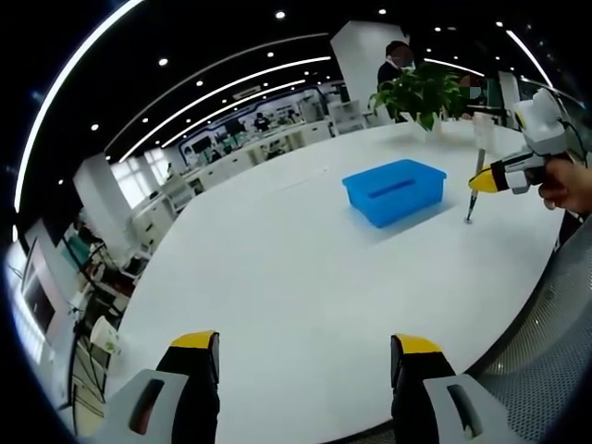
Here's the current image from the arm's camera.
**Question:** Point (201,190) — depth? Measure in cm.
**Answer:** Around 257.8cm.

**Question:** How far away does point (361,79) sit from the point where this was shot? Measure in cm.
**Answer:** Approximately 241.2cm.

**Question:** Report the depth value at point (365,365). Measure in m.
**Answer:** Estimated at 0.149m.

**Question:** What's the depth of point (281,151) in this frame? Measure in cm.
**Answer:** Looks like 427.3cm.

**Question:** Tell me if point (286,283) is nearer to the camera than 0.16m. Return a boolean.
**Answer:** false

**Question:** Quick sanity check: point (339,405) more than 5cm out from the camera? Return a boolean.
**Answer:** true

